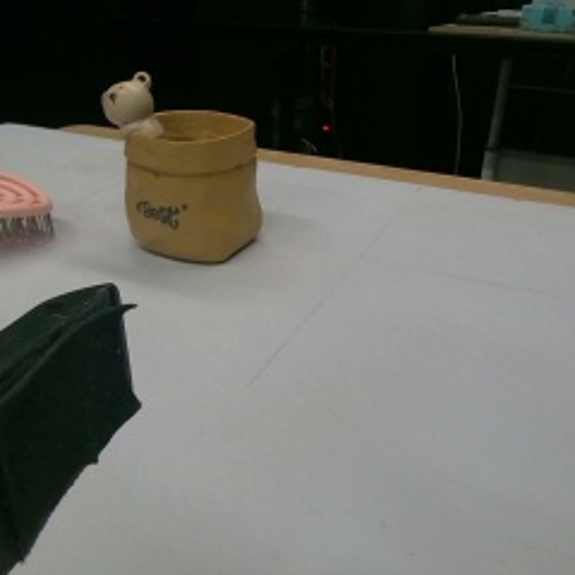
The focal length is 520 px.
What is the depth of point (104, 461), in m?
0.190
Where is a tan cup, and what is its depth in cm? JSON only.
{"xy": [192, 209], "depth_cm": 30.1}
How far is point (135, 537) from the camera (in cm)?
16.4
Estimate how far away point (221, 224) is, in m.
0.311
